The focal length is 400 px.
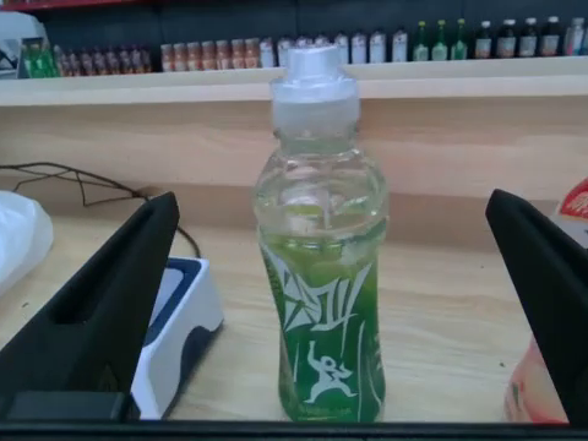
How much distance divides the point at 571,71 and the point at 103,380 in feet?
1.549

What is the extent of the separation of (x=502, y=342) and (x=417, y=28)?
1.787m

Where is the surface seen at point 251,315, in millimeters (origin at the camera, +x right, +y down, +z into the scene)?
(-39, 89, 378)

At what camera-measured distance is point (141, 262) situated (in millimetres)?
97

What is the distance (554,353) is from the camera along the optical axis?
90mm

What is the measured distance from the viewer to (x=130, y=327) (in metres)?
0.090

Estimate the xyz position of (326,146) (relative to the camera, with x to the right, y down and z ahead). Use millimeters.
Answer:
(14, -32, 171)

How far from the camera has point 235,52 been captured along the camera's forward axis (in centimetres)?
195.6

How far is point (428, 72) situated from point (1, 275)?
0.480 metres

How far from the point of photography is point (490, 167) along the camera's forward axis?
504mm

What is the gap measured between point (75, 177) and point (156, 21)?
1.725 meters

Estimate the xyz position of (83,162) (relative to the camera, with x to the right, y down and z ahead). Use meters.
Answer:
(-0.374, -0.104, 0.724)

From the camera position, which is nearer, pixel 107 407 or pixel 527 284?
pixel 107 407

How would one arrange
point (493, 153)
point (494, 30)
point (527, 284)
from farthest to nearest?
point (494, 30), point (493, 153), point (527, 284)

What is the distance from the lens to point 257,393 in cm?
30.1

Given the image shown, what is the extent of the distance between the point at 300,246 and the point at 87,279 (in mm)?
104

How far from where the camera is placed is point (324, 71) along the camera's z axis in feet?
0.531

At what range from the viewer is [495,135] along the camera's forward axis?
0.482m

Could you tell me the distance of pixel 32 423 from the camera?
0.056m

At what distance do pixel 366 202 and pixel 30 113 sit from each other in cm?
74.0

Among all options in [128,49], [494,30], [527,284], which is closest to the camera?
[527,284]

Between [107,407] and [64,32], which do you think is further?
[64,32]

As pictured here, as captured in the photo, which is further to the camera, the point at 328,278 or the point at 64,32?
the point at 64,32
